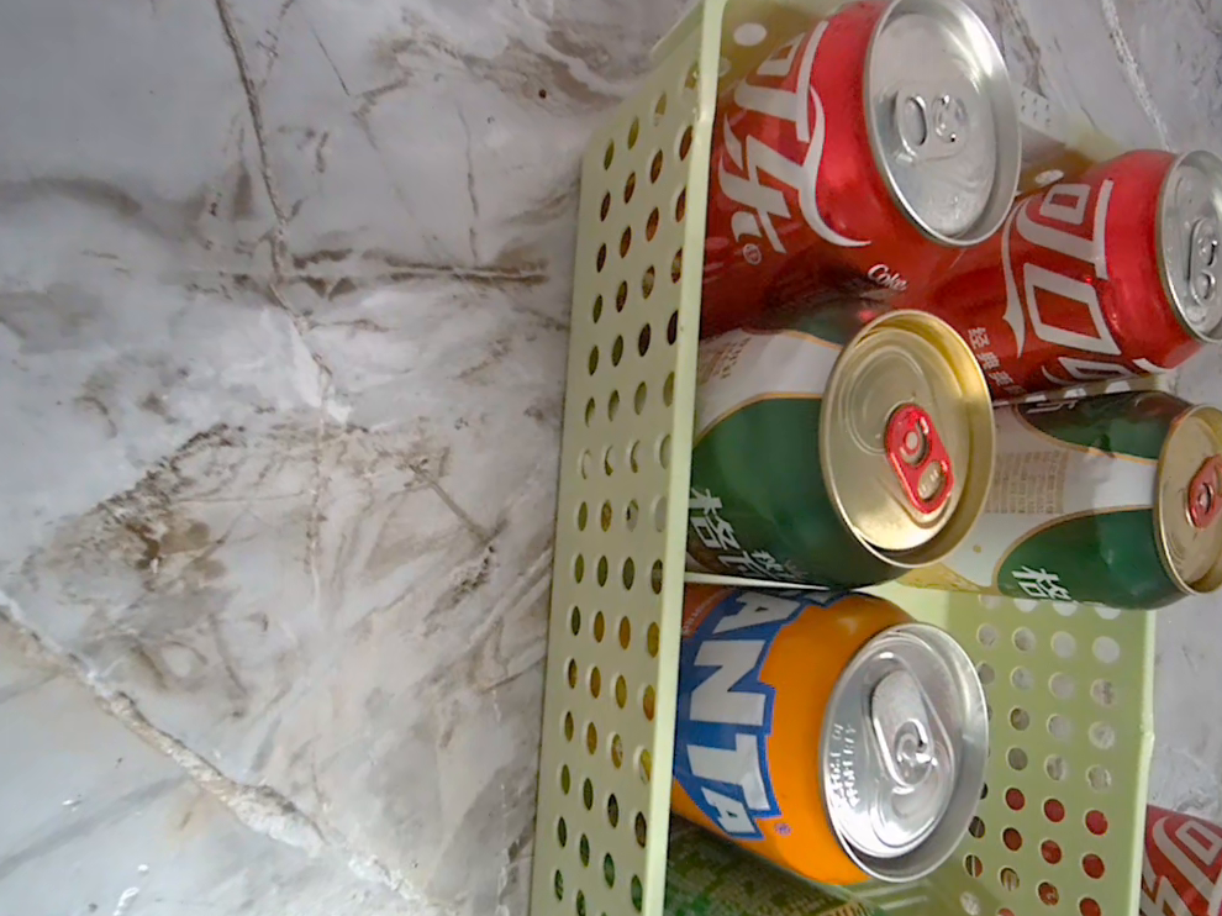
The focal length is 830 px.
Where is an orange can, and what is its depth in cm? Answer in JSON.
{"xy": [833, 700], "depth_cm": 17.6}
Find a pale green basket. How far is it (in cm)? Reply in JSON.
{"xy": [1038, 885], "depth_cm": 32.1}
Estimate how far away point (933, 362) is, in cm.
19.1
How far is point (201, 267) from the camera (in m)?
0.217
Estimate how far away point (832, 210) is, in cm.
18.8
